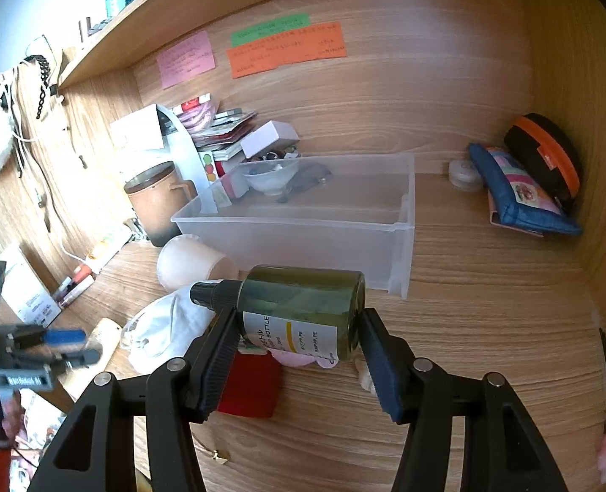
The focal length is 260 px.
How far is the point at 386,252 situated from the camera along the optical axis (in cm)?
20.0

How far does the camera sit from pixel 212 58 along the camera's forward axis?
368 mm

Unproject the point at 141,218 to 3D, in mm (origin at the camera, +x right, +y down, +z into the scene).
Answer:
(-243, -42, 338)

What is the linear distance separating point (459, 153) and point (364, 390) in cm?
39.8

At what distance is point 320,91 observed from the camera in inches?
14.76

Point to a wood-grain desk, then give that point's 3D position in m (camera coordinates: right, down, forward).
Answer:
[492, 328], at (0.161, 0.070, 0.170)

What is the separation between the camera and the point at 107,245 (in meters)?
0.376

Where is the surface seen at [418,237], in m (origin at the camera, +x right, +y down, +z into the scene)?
(0.135, -0.010, 0.285)

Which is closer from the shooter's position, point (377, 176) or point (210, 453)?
point (210, 453)

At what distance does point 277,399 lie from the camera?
0.167 metres

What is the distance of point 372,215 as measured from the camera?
0.333 m

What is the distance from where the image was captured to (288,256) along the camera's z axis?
250 mm

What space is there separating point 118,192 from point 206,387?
531mm

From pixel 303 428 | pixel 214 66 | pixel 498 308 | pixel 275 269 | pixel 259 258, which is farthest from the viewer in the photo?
pixel 214 66

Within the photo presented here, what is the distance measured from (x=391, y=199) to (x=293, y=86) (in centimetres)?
25.0

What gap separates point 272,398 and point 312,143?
401 millimetres

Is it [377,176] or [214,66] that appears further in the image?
[214,66]

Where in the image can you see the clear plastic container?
(403, 222)

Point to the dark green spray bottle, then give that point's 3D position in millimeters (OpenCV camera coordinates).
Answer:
(301, 307), at (0, 25, 103)

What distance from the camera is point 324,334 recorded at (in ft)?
0.323
